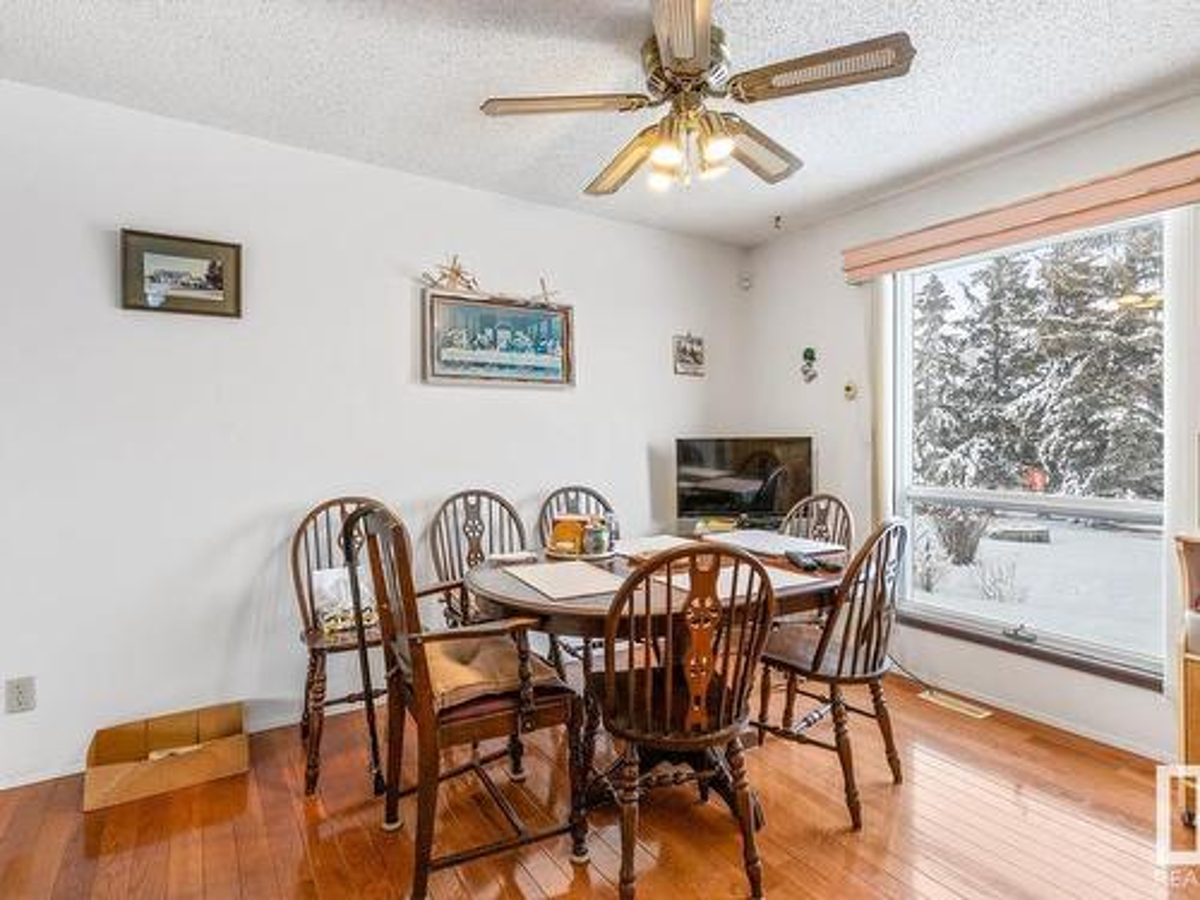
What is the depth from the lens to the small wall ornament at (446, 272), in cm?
314.3
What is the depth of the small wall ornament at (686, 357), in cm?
397.5
